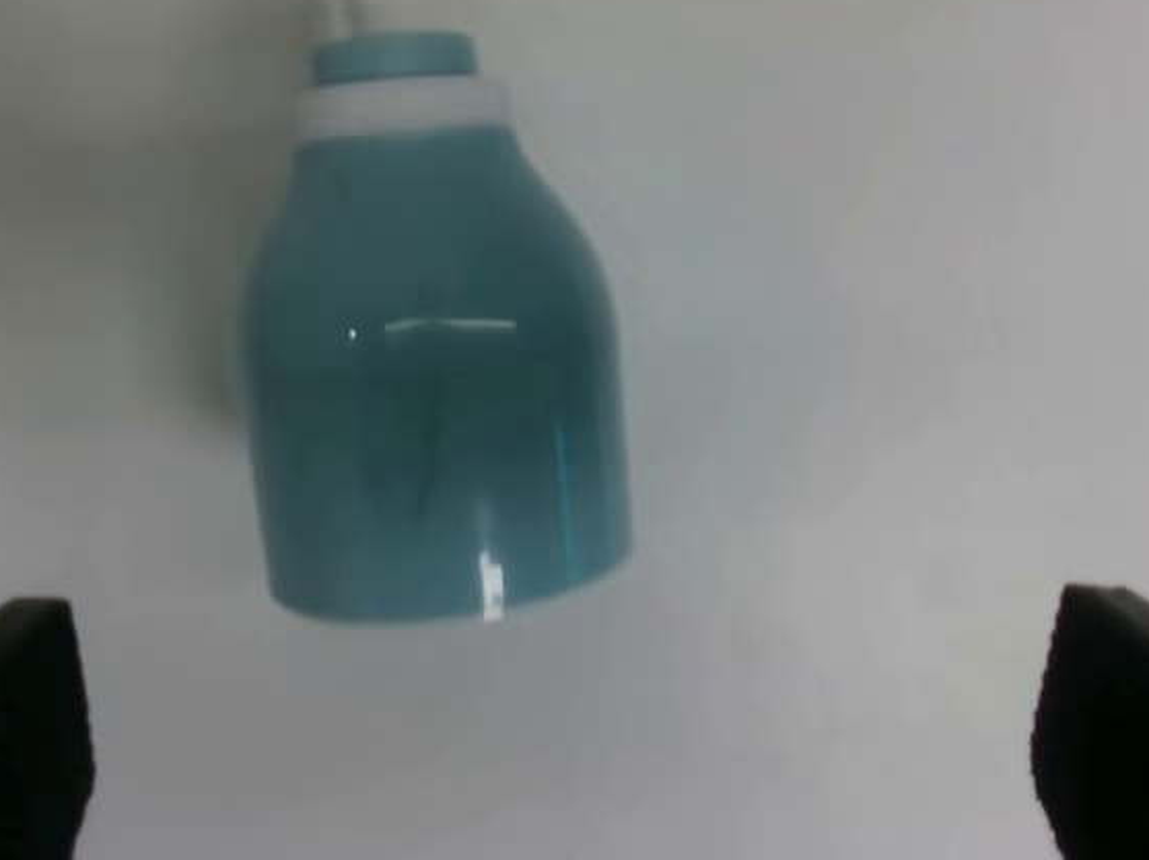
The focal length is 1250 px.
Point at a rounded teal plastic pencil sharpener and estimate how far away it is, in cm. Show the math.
Position in the image: (431, 408)
Edge pixels: (409, 30), (449, 615)
Apparent size = sqrt((449 - 409)**2 + (615 - 30)**2) = 586 px
True size ~ 8.8 cm
Depth = focal length * true size / apparent size = 1250 * 8.8 / 586 = 18.8 cm
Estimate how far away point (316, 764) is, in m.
0.273
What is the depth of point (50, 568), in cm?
26.4
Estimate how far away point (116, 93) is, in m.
0.257
